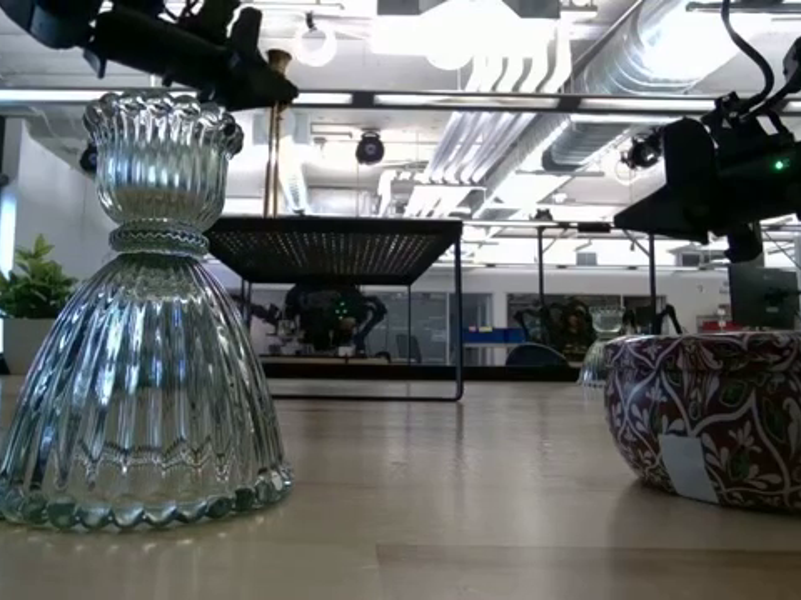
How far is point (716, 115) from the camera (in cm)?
46.2
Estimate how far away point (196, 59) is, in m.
0.562
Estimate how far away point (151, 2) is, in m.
0.559
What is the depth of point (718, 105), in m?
0.463
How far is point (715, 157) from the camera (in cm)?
43.3
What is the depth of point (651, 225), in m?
0.506
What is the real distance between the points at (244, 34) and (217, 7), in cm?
9.3
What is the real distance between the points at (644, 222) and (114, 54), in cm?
54.1
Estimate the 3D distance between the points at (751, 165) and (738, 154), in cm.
1.5
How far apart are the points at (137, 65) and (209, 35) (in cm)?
8.2
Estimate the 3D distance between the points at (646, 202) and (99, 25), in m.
0.553
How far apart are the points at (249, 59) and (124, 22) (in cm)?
13.0
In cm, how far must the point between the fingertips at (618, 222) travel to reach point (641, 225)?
3.1
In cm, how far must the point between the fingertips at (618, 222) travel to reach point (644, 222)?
3.3
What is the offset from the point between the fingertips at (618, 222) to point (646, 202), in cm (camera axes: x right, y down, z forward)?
1.2, -1.5, -2.8
